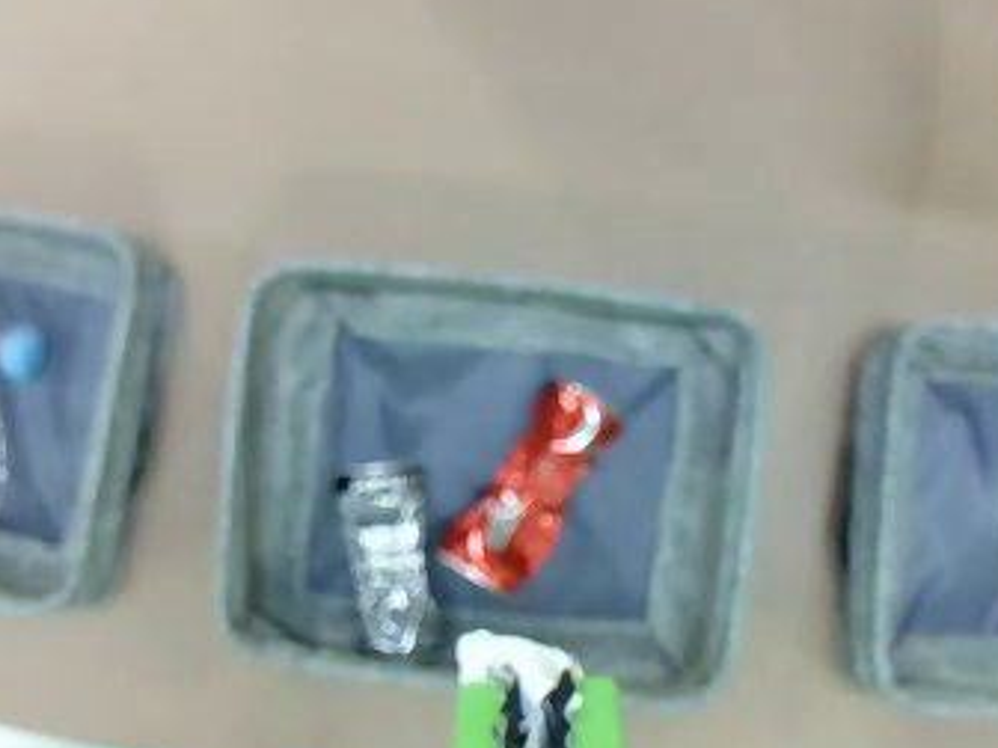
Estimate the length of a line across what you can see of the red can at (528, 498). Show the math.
Physical size ~ 12.1 cm
Endpoints: (473, 580), (597, 399)
Apparent size = sqrt((597 - 473)**2 + (580 - 399)**2) = 219 px
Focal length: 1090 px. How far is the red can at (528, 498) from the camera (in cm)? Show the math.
Depth = focal length * physical size / apparent size = 1090 * 12.1 / 219 = 60.2 cm
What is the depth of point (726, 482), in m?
0.603
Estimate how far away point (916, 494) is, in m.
0.640
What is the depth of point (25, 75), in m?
0.648
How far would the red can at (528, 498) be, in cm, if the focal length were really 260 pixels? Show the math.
Depth = focal length * physical size / apparent size = 260 * 12.1 / 219 = 14.4 cm
